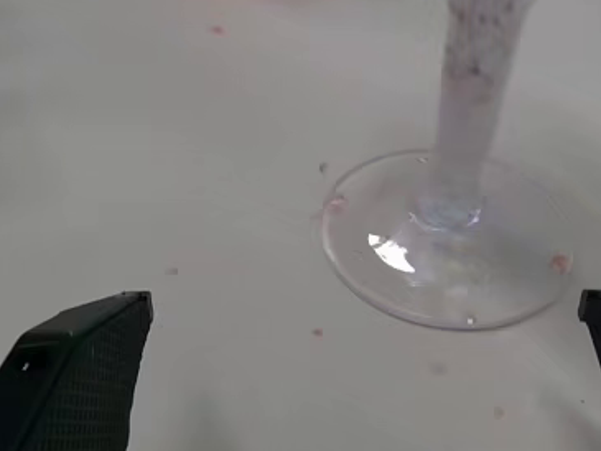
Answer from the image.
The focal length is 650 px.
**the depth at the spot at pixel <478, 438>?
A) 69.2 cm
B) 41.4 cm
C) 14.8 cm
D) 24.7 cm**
C

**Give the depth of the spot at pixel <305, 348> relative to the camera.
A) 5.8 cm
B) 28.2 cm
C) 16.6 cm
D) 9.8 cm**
C

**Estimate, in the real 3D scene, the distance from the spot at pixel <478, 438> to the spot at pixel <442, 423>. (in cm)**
0.9 cm.

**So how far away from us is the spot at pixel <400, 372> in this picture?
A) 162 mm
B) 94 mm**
A

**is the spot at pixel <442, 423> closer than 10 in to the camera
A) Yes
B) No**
A

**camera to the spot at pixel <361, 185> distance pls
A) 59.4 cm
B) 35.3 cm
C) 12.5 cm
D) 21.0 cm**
D

